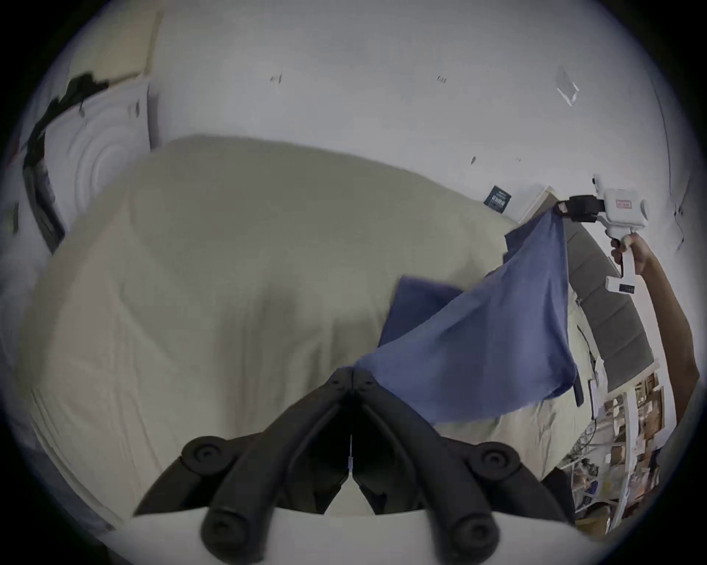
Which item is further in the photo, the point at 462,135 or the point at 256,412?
the point at 462,135

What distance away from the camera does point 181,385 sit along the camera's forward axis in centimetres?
17.0

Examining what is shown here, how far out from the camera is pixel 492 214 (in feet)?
2.91

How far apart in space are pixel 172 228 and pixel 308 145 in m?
0.70

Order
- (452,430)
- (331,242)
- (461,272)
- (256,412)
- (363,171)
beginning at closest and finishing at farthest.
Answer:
(256,412)
(452,430)
(331,242)
(461,272)
(363,171)

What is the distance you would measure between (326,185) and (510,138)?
1010 mm

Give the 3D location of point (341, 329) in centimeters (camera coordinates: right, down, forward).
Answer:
(-1.6, 6.4, 28.2)

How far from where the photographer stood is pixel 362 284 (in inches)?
13.37

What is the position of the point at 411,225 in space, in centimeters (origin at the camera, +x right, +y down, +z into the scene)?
(14.5, -14.7, 50.5)

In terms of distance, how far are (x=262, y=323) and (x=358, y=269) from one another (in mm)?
180

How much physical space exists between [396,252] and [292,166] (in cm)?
41.7

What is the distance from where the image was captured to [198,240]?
293 millimetres

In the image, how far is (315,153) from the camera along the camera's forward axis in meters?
0.67

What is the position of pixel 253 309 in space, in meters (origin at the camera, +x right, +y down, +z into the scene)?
(-0.135, 0.035, 0.259)

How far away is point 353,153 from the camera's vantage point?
81.5cm

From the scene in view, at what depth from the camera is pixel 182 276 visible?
0.25 metres

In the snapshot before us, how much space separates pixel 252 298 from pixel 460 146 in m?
1.06

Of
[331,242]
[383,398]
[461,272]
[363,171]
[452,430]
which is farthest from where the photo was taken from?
[363,171]

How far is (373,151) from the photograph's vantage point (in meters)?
0.81

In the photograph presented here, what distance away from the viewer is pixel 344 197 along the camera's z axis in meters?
0.50

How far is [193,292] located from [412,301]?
338 millimetres

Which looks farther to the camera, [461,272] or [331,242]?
[461,272]

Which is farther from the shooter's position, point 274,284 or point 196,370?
point 274,284
